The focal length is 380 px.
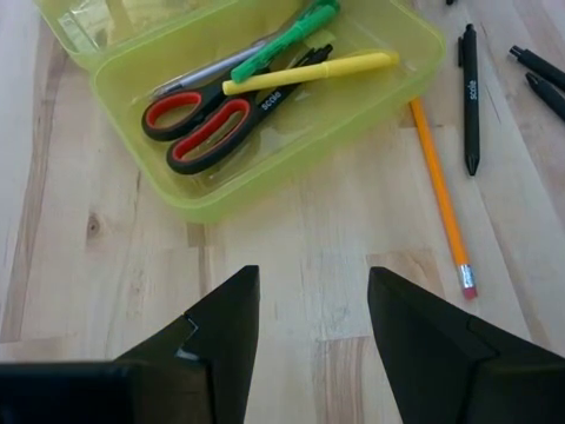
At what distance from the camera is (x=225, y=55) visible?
0.31m

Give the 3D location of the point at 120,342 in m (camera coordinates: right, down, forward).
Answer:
(-0.093, 0.075, 0.217)

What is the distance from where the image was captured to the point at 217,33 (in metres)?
0.30

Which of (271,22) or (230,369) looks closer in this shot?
(230,369)

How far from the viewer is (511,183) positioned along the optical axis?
265 mm

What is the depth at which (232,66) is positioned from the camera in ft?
0.96

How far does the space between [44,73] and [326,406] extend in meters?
0.32

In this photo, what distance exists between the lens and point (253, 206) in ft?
0.83

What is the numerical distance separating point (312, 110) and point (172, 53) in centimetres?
11.4

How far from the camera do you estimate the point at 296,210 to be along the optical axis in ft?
0.83

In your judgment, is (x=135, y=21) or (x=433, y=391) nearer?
(x=433, y=391)

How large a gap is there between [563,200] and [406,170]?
10.8 centimetres

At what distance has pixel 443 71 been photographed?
30.7 cm

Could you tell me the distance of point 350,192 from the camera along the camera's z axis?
0.854 ft

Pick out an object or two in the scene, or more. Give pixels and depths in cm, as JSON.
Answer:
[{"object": "green marker", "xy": [294, 28], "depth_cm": 29.4}, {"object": "yellow pencil", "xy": [311, 72], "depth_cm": 27.2}, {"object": "supply box", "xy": [252, 177], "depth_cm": 23.9}]

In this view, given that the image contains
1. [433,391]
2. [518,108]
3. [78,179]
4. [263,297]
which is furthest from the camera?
[518,108]

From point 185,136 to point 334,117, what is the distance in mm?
110

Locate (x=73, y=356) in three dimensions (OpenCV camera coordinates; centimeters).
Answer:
(-11.9, 8.2, 21.4)
